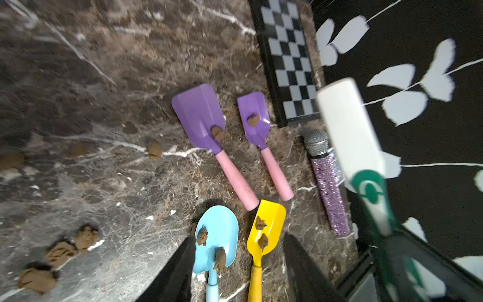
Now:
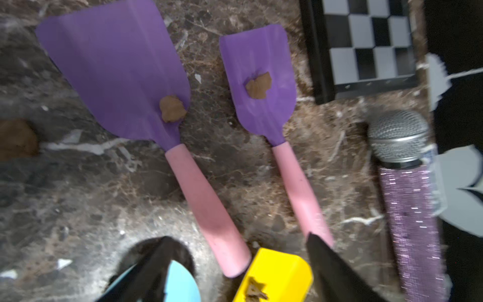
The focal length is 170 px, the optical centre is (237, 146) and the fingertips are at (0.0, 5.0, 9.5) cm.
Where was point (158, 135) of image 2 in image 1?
[212, 146]
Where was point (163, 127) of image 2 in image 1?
[214, 142]
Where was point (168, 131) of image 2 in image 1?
[216, 144]
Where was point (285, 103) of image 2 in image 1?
[265, 128]
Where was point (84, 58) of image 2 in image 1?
[184, 111]
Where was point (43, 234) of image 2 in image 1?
[163, 197]
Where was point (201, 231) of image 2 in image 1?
[232, 194]
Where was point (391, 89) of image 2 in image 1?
[312, 119]
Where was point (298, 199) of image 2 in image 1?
[276, 175]
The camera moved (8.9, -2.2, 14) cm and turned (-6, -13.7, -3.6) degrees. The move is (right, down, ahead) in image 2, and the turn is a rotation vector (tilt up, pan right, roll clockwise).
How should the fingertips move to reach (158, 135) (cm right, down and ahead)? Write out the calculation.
In image 1: (212, 146)
Lens distortion: small
Without the rotation = (212, 146) rotated by (6, 13.7, 3.6) degrees = (253, 128)
Disparity in x = 253 - 158 = 95 px
Pixels from centre = 253 - 237 = 16 px
Depth = (focal length * move right - pixels from centre * move ahead) / disparity = (170 * 8.9 - 16 * 14) / 95 = (1513 - 224) / 95 = 1289 / 95 = 13.6 cm
Right of the camera = (x - centre x) * depth / focal length = (158 - 237) * 13.6 / 170 = -6.3 cm
Down from the camera = (y - centre y) * depth / focal length = (135 - 146) * 13.6 / 170 = -0.9 cm
Offset = (right, down, depth) - fingertips = (-6.3, -0.9, 13.6) - (0.0, 5.0, 9.5) = (-6.3, -5.9, 4.1) cm
Between the fingers? no
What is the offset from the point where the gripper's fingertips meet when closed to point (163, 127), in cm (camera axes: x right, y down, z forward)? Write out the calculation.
In image 1: (214, 142)
Lens distortion: small
Without the rotation = (214, 142) rotated by (6, 13.7, 3.6) degrees = (256, 124)
Disparity in x = 256 - 163 = 93 px
Pixels from centre = 256 - 237 = 19 px
Depth = (focal length * move right - pixels from centre * move ahead) / disparity = (170 * 8.9 - 19 * 14) / 93 = (1513 - 266) / 93 = 1247 / 93 = 13.4 cm
Right of the camera = (x - centre x) * depth / focal length = (163 - 237) * 13.4 / 170 = -5.8 cm
Down from the camera = (y - centre y) * depth / focal length = (127 - 146) * 13.4 / 170 = -1.5 cm
Offset = (right, down, depth) - fingertips = (-5.8, -1.5, 13.4) - (0.0, 5.0, 9.5) = (-5.8, -6.5, 3.9) cm
Between the fingers? no
